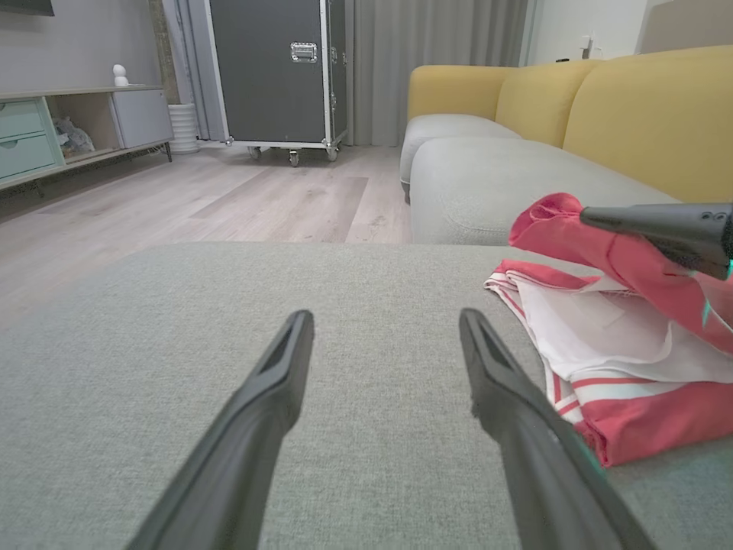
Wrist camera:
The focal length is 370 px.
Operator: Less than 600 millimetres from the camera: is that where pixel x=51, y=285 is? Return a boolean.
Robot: false
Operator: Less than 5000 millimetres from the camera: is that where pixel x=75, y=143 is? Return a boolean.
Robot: true
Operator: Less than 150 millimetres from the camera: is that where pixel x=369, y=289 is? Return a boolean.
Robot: false
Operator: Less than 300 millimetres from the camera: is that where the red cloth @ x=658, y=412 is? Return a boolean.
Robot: true
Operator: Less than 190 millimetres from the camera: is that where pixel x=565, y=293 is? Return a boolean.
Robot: false
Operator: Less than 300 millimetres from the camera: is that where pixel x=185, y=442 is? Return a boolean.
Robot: true
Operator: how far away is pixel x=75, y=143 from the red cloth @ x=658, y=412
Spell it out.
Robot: two thousand seven hundred sixty-seven millimetres
